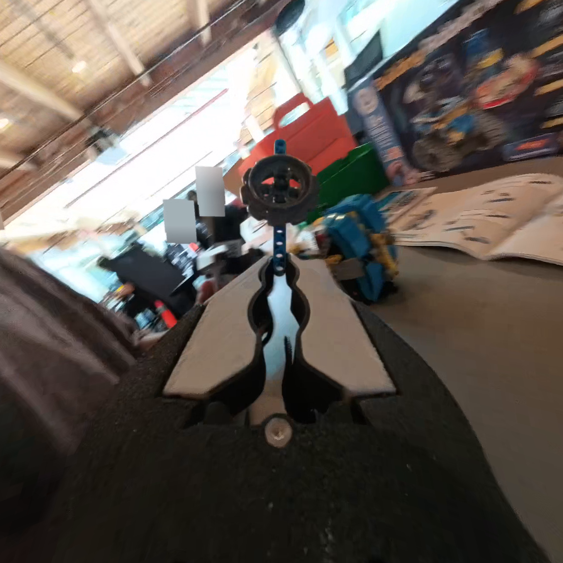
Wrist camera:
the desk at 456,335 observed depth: 19.7 cm
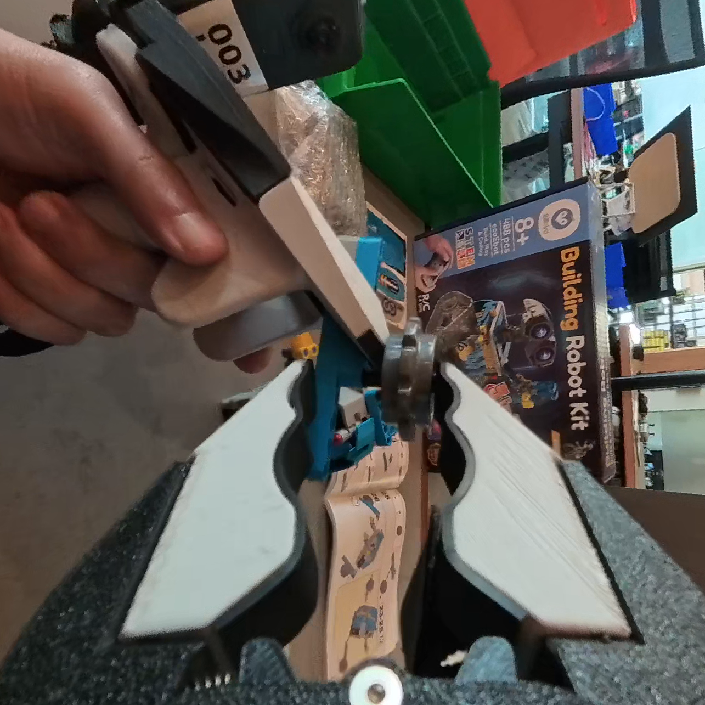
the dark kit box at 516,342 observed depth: 51.7 cm
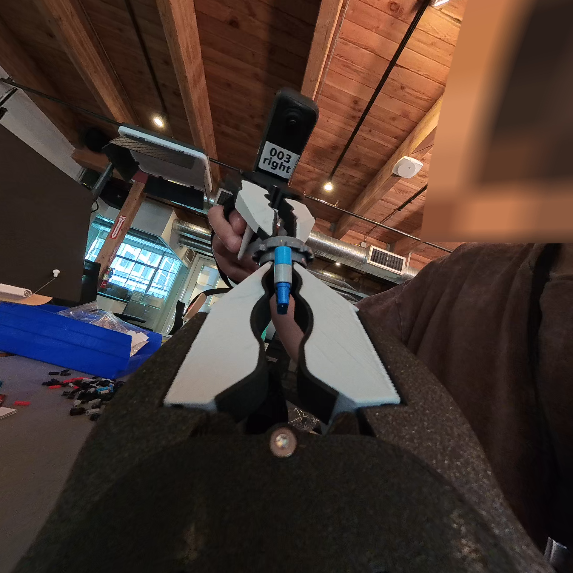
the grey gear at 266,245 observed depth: 14.1 cm
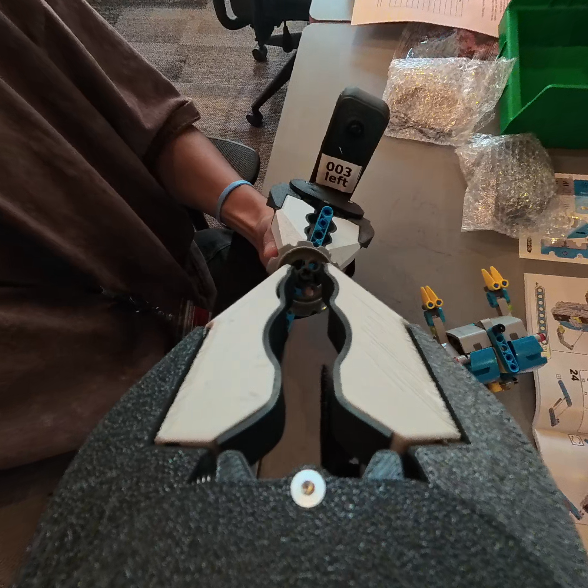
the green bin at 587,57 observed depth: 43.0 cm
